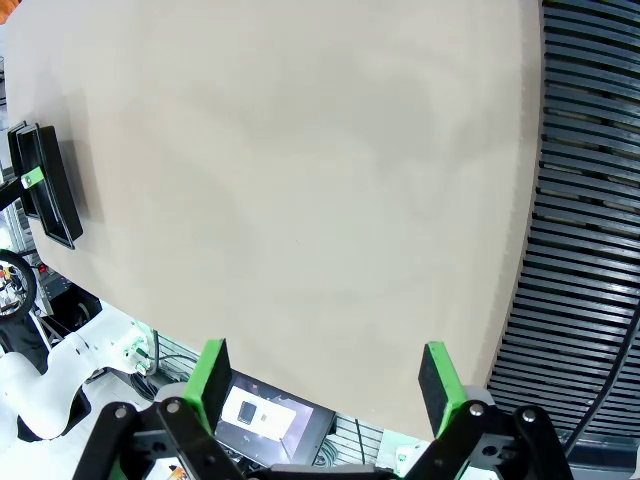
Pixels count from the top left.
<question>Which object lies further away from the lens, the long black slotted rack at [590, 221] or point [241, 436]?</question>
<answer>point [241, 436]</answer>
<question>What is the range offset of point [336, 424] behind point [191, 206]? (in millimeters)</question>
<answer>261 millimeters</answer>
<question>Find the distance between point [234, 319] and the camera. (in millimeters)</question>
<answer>391 millimeters</answer>
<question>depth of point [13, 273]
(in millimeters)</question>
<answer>1368 millimeters</answer>
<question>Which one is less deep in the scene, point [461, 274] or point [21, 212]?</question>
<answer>point [461, 274]</answer>
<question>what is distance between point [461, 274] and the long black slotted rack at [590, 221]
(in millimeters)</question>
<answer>103 millimeters</answer>
